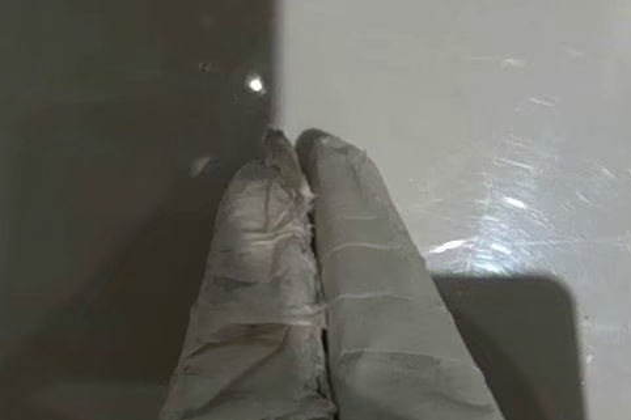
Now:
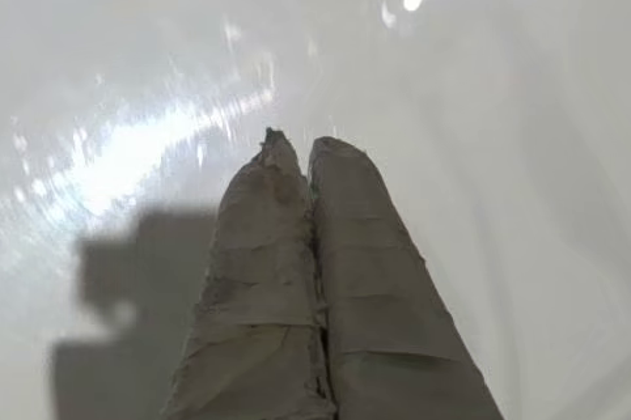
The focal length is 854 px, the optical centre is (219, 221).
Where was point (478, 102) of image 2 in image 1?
out of view
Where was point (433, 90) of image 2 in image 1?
out of view
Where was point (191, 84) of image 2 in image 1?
out of view
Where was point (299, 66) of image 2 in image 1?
out of view
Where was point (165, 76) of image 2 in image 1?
out of view
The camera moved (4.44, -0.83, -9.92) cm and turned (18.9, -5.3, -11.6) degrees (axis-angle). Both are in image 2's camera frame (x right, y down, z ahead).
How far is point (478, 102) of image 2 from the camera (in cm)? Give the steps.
In image 1: out of view, so can't triangulate
Depth by eye ≈ 37.2 cm
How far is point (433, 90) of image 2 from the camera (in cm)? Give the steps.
In image 1: out of view, so can't triangulate
Depth by eye ≈ 36.9 cm
